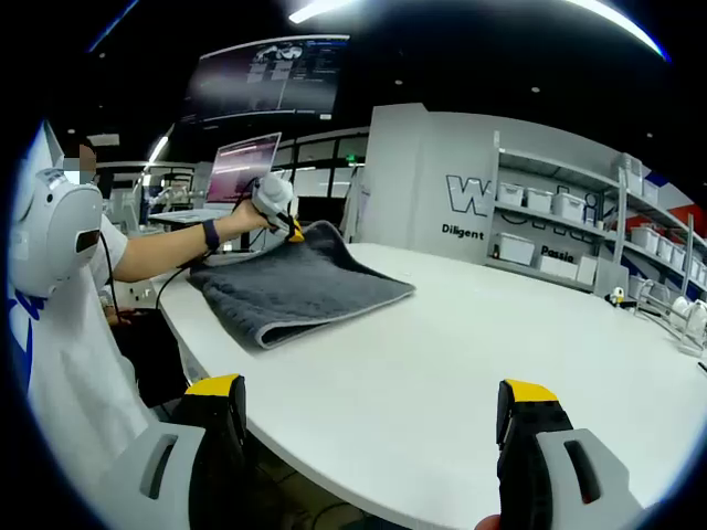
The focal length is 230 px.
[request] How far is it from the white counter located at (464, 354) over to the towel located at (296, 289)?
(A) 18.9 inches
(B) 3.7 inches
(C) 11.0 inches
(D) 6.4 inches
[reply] C
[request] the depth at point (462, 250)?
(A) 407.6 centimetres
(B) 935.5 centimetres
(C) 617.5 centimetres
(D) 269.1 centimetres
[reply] D
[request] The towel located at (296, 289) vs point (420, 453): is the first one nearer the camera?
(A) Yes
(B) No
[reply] B
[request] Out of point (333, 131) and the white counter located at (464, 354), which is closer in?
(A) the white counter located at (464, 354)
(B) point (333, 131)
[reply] A
